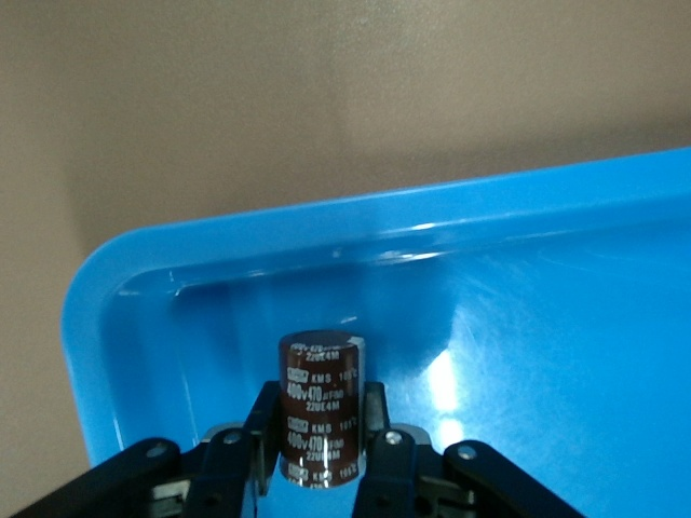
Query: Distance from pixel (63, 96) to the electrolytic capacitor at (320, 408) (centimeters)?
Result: approx. 14.8 centimeters
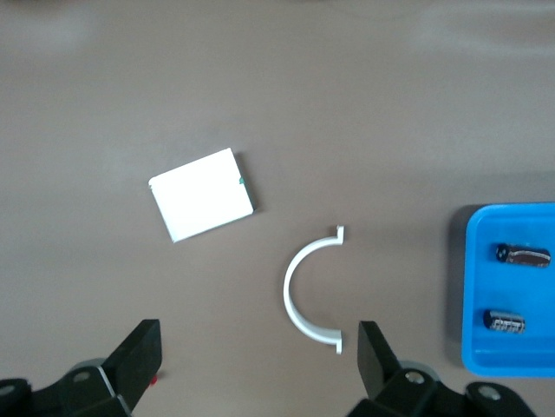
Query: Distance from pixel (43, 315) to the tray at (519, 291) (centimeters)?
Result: approx. 78.4 centimeters
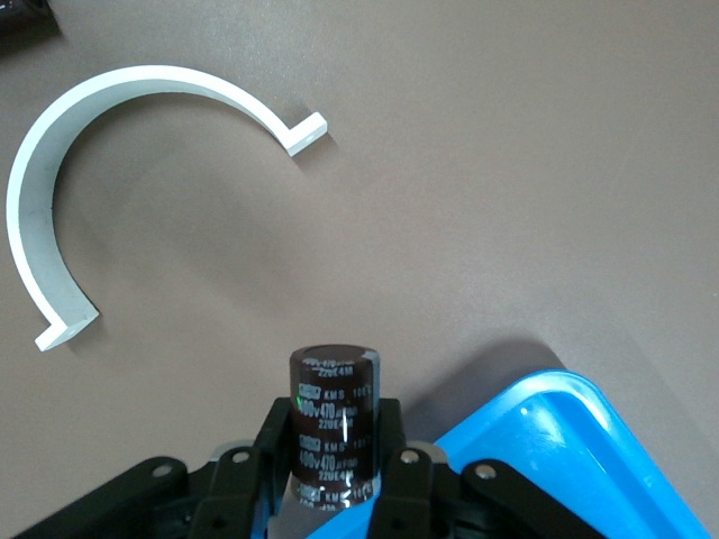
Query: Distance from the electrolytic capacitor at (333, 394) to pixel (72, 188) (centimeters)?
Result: approx. 21.3 centimeters
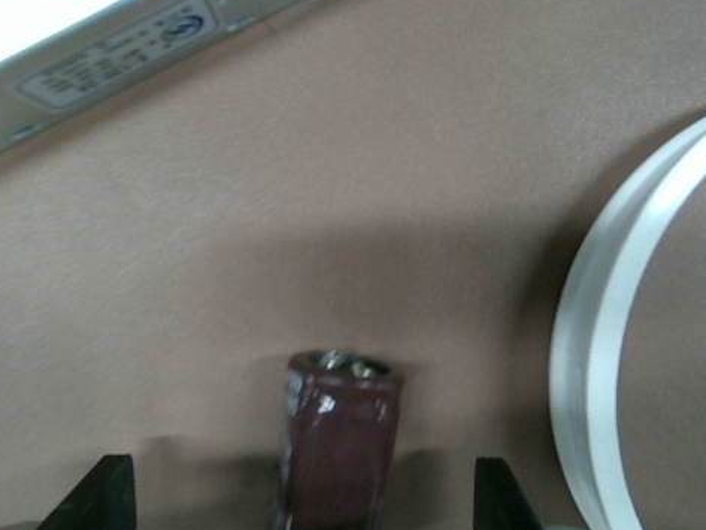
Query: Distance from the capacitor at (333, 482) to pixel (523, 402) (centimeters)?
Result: approx. 5.9 centimeters
